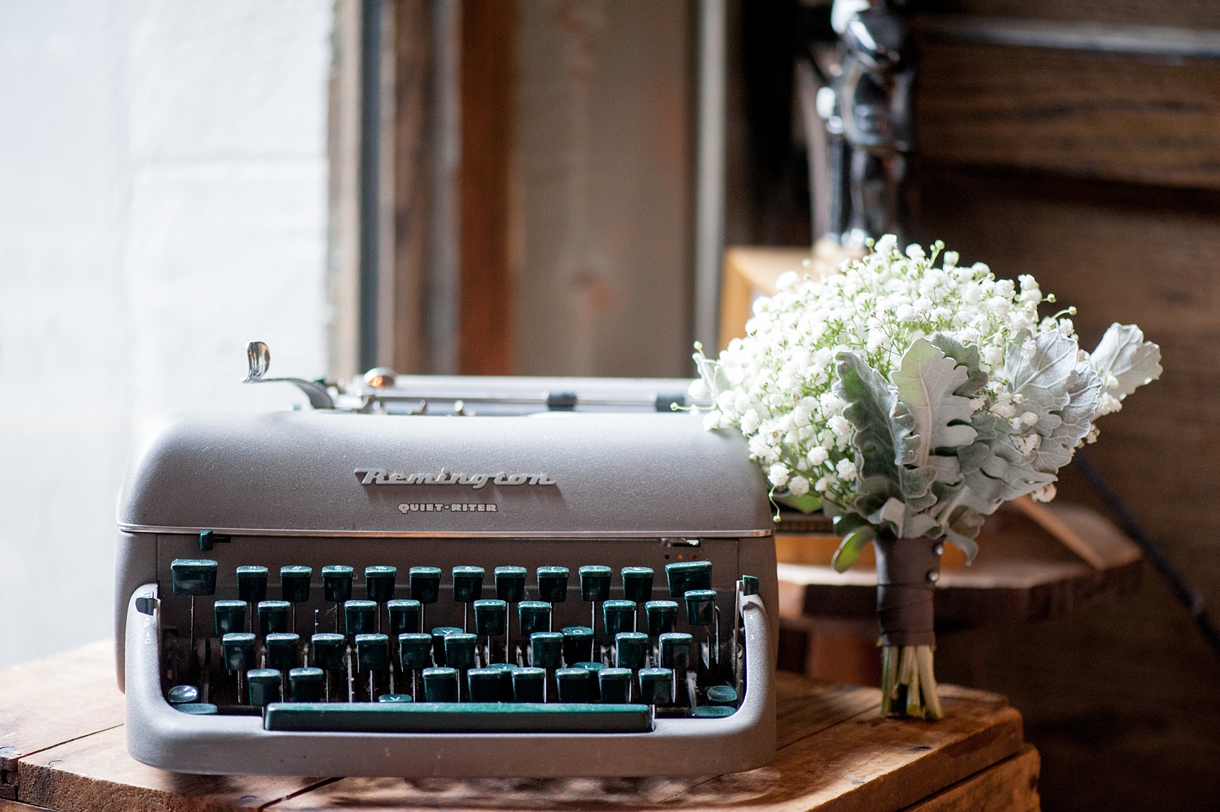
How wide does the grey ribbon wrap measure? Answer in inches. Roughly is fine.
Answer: 1 inch.
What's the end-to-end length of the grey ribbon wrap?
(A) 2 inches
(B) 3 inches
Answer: (A)
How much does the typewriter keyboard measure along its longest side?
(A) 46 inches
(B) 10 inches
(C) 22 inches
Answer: (B)
